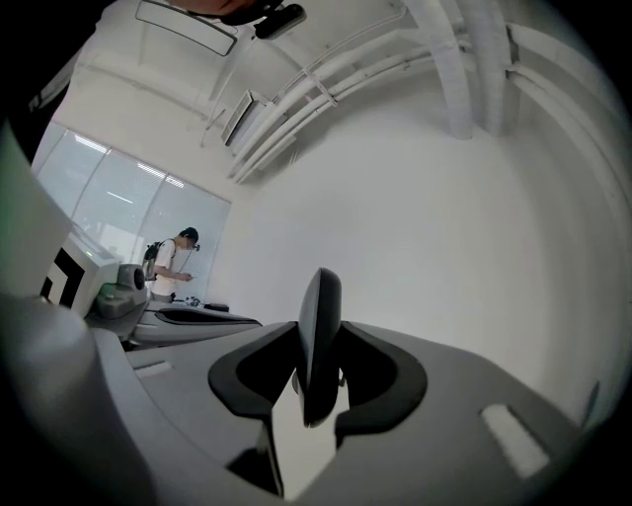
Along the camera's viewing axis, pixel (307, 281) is 97.2 cm out.
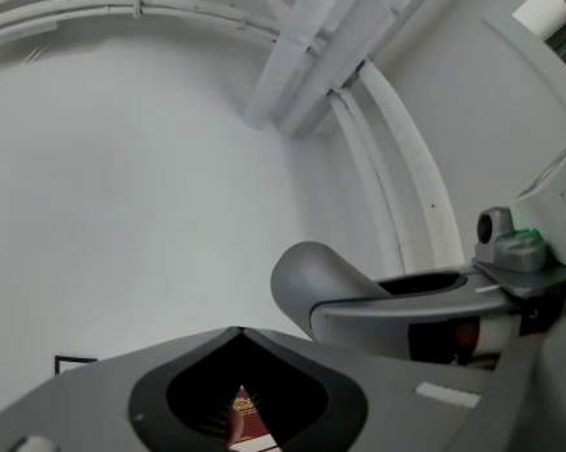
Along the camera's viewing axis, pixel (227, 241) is 73.8 cm out.
